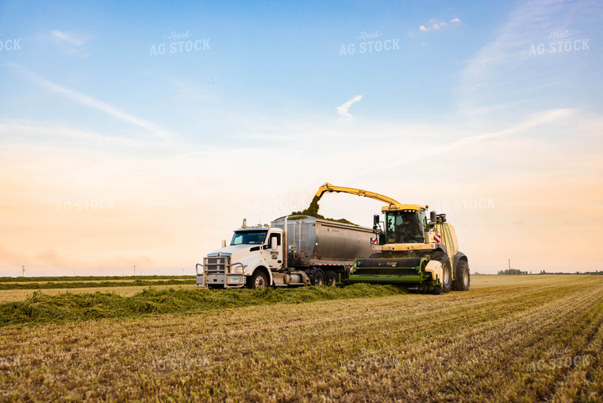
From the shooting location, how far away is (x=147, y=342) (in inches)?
290

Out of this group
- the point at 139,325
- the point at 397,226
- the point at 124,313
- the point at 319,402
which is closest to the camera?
the point at 319,402

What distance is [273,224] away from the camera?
2203 cm

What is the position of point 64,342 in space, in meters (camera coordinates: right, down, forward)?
(-3.98, 2.36, 7.69)

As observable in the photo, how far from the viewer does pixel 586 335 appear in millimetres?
7570

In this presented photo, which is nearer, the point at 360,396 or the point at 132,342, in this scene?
the point at 360,396

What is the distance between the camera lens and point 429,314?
412 inches

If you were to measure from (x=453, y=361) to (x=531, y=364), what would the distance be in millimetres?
907

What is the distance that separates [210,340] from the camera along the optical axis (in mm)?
7480

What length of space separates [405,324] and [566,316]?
407cm

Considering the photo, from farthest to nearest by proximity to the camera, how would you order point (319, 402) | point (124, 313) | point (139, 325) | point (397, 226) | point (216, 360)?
point (397, 226) → point (124, 313) → point (139, 325) → point (216, 360) → point (319, 402)

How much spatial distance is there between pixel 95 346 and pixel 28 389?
7.32 ft

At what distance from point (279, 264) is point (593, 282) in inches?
1027

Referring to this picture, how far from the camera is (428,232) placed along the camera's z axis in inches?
787

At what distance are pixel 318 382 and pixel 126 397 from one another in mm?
1961

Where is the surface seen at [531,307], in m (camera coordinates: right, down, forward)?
(6.18, 2.84, 12.31)

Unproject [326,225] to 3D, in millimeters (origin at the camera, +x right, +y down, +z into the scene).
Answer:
(1204, 1146, 22031)

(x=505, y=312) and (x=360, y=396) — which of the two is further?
(x=505, y=312)

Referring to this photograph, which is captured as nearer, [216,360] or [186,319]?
[216,360]

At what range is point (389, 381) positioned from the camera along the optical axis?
4863mm

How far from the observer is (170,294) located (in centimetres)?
1412

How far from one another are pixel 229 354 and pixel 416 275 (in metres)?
12.8

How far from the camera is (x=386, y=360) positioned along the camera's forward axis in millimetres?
5754
